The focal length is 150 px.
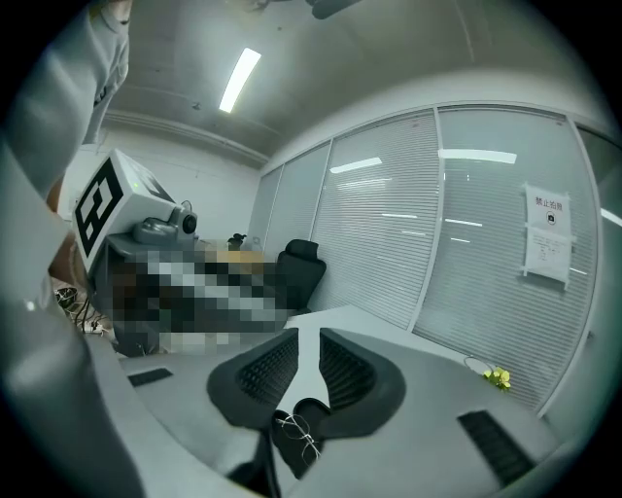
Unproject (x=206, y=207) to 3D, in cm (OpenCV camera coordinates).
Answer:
(-193.7, -77.7, 231.7)

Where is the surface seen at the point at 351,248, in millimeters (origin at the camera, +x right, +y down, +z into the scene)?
(303, -10, 1103)

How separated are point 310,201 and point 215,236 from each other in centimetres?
204.0

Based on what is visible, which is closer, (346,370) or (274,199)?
(346,370)

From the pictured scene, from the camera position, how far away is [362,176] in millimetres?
1091

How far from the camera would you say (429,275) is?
68.7 centimetres

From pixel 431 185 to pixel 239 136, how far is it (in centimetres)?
326.4

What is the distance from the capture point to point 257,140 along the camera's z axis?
8.253 ft

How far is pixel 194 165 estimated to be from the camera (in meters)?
2.081

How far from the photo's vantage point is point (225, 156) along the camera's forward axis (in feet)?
7.735

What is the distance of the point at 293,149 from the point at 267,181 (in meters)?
0.784

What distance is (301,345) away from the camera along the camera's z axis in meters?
0.475

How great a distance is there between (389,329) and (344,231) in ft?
2.506

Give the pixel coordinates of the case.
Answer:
[302,407]

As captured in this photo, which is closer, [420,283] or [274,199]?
[420,283]

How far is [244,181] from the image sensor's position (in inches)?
103.72

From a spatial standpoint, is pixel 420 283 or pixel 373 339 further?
pixel 420 283

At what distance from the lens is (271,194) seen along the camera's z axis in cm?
223.0
